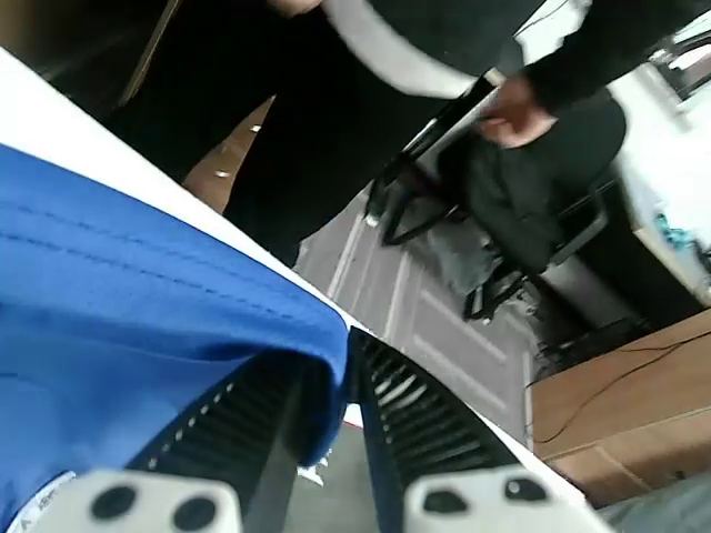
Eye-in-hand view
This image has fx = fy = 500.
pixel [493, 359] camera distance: 6 feet
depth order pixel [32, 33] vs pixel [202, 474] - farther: pixel [32, 33]
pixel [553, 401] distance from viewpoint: 6 feet
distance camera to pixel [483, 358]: 6 feet
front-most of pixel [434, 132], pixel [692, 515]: pixel [692, 515]
